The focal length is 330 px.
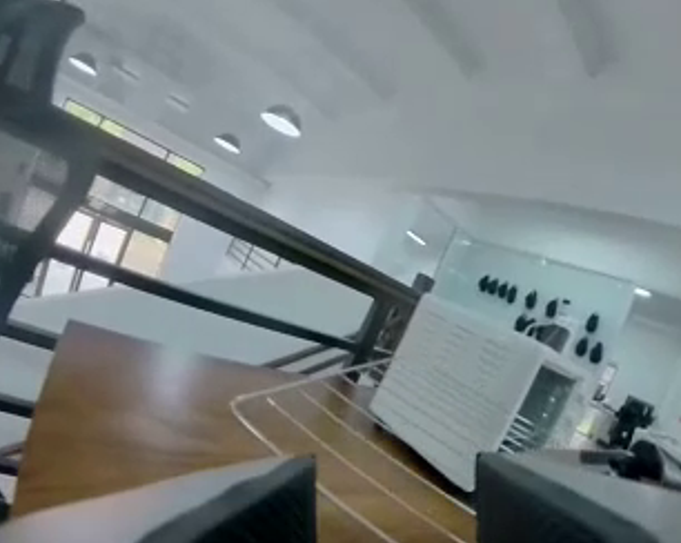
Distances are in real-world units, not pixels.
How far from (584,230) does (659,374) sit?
2999 millimetres

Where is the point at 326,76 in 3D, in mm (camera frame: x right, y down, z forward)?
(-251, -2677, 4316)

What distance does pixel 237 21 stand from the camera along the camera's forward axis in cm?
375.7

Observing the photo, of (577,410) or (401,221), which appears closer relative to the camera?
(577,410)

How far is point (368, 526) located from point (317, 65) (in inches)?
192.58

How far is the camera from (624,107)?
1.92 metres

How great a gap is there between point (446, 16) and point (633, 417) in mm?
6183

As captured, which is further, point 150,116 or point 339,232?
point 150,116

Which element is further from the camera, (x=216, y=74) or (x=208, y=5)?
(x=216, y=74)

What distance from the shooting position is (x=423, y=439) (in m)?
0.49

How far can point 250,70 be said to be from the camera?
15.228 ft

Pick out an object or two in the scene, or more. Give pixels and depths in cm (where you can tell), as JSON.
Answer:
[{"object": "wire rack", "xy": [317, 421]}, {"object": "toaster oven", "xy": [457, 383], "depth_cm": 48.9}]

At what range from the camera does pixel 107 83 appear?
192.85 inches

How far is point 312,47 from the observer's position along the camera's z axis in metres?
3.84

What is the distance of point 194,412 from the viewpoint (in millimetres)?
405

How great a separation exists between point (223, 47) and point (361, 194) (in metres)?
2.95

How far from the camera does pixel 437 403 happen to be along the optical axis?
501mm

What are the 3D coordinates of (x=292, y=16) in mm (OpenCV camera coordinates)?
(-633, -2976, 3455)
